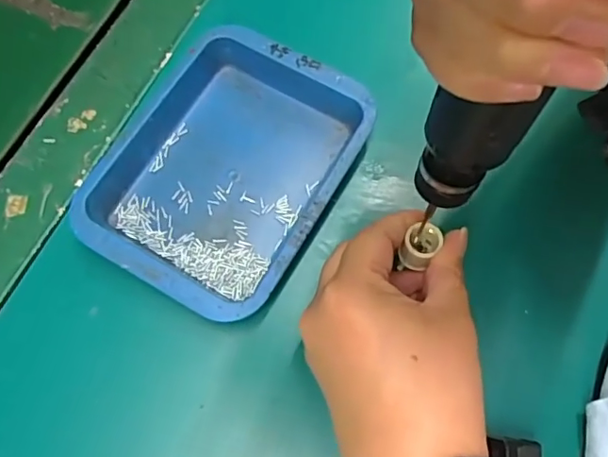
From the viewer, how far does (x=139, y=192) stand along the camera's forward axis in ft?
1.03

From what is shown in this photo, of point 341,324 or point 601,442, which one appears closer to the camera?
point 341,324

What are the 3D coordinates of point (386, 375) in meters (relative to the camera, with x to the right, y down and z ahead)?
(0.032, 0.057, 0.209)

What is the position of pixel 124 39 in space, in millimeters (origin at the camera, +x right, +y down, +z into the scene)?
(-118, -124, 353)

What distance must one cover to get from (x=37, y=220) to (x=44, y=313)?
0.182 ft

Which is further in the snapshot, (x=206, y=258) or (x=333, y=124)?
(x=333, y=124)

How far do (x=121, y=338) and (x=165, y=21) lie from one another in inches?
8.16

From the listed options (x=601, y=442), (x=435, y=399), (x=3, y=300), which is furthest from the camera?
(x=3, y=300)

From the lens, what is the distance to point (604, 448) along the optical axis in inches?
9.99

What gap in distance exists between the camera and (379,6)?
37.3 cm

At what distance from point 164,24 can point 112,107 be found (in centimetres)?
6.8

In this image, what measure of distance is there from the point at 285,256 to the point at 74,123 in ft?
0.53

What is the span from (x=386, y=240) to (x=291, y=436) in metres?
0.11

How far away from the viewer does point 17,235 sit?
0.999ft

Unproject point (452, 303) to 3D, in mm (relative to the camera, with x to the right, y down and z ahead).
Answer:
(67, 34, 241)

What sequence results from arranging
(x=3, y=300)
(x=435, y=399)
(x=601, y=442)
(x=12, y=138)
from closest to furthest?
(x=435, y=399) < (x=601, y=442) < (x=3, y=300) < (x=12, y=138)

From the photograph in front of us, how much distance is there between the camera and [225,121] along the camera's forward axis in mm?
330

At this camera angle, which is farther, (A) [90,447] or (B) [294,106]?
(B) [294,106]

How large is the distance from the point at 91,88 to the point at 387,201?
0.20m

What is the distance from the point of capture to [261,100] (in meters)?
0.34

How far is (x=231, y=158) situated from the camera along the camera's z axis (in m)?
0.32

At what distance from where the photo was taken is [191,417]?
0.27m

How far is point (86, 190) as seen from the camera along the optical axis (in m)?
0.29
